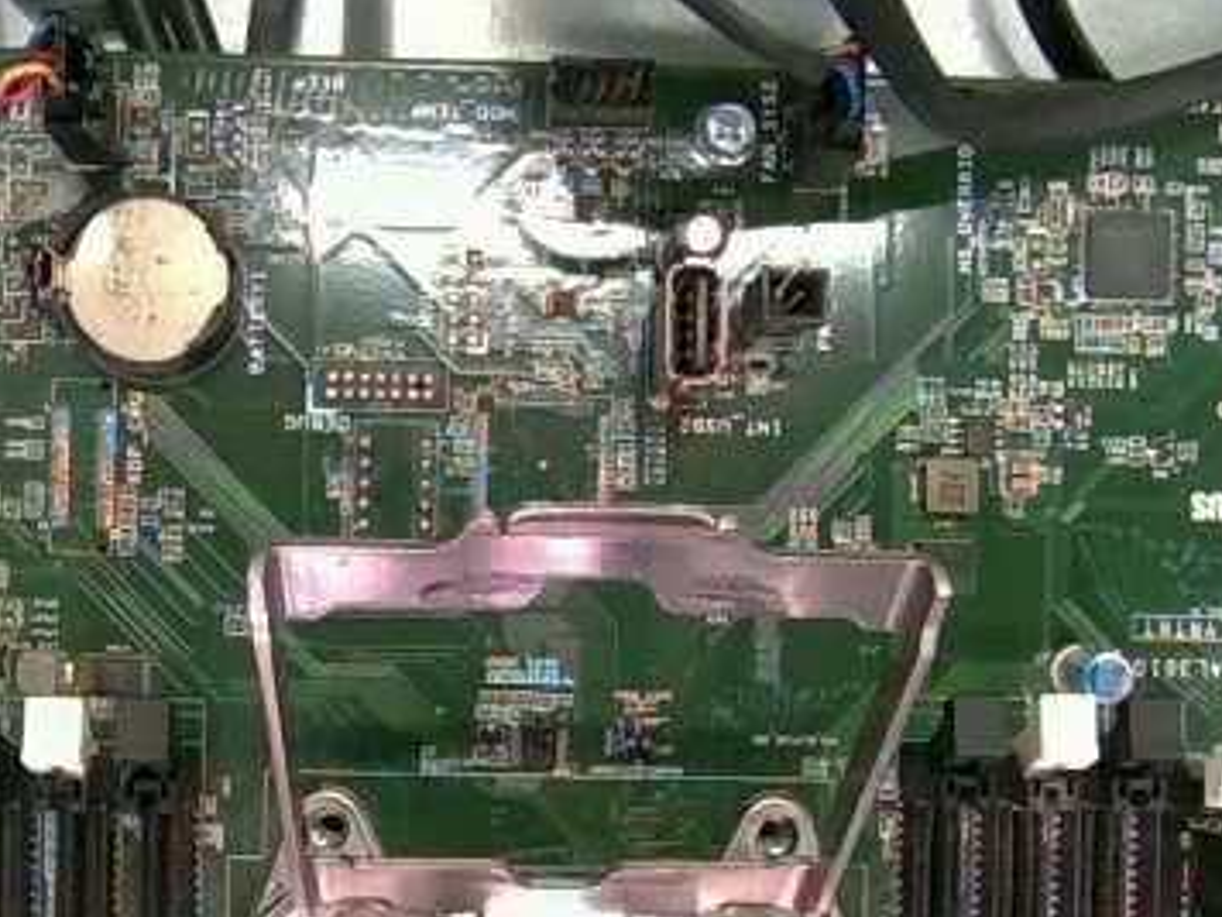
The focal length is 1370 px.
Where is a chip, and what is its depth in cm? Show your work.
Pixel: (1127, 238)
Edge pixels: (1086, 255), (1175, 255)
Span in pixels = 1175 - 1086 = 89 px
Actual span ≈ 1.1 cm
Distance = focal length * actual span / span in pixels = 1370 * 1.1 / 89 = 16.9 cm
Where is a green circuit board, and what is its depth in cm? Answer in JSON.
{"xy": [1021, 382], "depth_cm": 17.2}
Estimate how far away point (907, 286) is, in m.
0.17
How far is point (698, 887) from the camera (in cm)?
16.7
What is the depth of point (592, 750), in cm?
17.0
